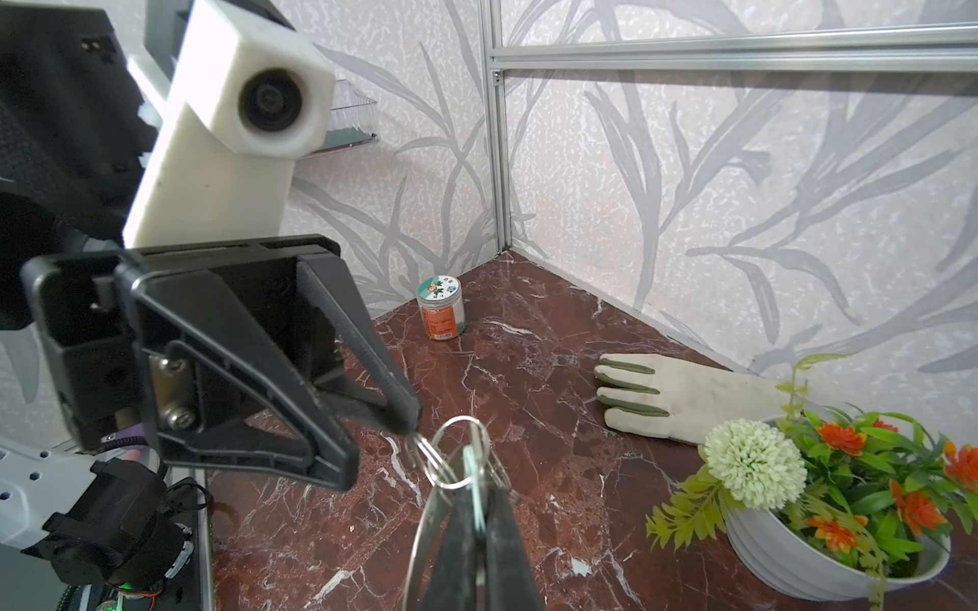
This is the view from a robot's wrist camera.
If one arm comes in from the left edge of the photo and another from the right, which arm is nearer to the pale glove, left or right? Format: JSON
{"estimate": "right"}
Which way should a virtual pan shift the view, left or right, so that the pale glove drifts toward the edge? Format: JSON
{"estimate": "left"}
